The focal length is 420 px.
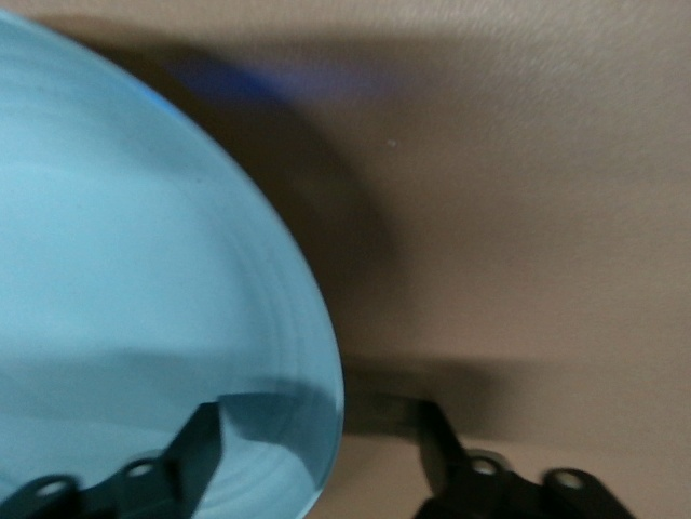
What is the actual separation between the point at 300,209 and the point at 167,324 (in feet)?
0.193

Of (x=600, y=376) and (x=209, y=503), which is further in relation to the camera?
(x=209, y=503)

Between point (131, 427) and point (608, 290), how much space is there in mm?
167

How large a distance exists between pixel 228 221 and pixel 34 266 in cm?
7.2

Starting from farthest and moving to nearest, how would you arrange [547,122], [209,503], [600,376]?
[209,503]
[600,376]
[547,122]

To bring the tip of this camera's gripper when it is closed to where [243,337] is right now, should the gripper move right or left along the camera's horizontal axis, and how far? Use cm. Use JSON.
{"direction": "left", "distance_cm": 2.2}

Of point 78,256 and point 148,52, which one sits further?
point 78,256

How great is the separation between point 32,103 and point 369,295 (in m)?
0.108

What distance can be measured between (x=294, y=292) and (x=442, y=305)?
4.4cm

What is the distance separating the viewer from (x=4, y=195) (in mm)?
126

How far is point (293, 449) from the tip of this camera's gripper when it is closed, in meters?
0.027

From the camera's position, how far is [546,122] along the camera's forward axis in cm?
10.1

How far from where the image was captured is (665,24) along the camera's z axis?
9.0 centimetres

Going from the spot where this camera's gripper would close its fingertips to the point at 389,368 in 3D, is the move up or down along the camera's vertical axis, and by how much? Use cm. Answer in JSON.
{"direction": "up", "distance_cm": 2.5}

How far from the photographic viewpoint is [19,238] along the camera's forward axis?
13.0cm

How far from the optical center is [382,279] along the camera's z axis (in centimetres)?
12.5

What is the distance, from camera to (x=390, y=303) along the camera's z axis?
0.127 m

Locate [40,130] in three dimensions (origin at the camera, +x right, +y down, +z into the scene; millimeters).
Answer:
(-87, -37, 117)

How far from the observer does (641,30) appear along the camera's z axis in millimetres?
91

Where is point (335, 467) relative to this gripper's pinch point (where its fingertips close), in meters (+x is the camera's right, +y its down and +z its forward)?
(0.006, 0.018, -0.007)

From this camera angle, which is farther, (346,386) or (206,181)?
(346,386)

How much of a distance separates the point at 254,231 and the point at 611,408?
0.405ft

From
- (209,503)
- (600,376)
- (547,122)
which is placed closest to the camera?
(547,122)

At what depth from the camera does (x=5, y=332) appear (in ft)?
0.481

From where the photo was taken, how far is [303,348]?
12.5cm

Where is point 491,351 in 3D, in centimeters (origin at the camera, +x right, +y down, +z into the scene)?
(4.4, 2.8, 12.8)

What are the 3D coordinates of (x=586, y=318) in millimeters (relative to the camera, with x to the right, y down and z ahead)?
(69, 17, 120)
